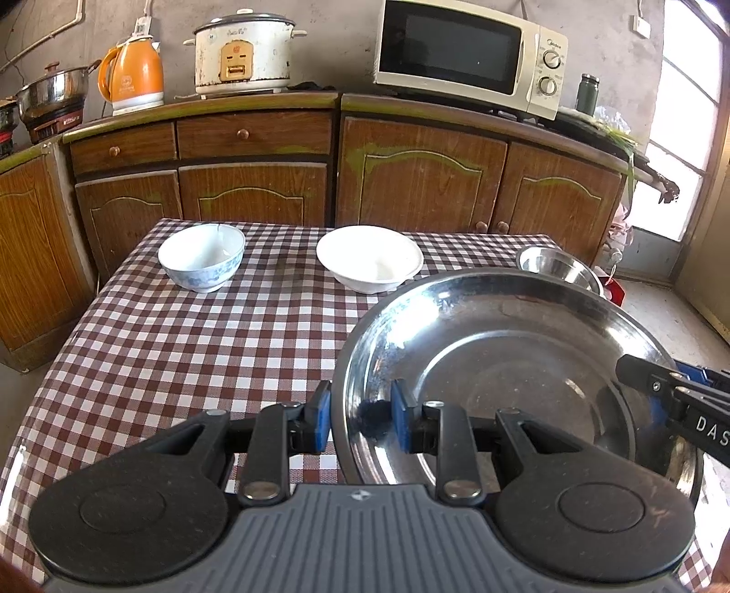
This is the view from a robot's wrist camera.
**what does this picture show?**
a black gripper at a kitchen table with bowls and a large metal basin on a checked cloth, in front of wooden cabinets with appliances on top.

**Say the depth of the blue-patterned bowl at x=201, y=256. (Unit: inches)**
18.9 in

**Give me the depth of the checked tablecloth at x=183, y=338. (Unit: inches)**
15.2 in

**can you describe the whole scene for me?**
it's a kitchen with a table covered in a brown and white checked cloth, holding a few bowls and a big shiny metal basin. behind it are brown wooden cabinets with a microwave, a large lidded pot, an orange kettle and a steel pot on top. a black gripper reaches in from the bottom, and there's a bright window on the right.

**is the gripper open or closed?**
it's open

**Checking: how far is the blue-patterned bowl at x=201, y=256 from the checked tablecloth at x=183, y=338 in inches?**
6.1 in

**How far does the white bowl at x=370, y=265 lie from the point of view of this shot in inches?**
20.8 in

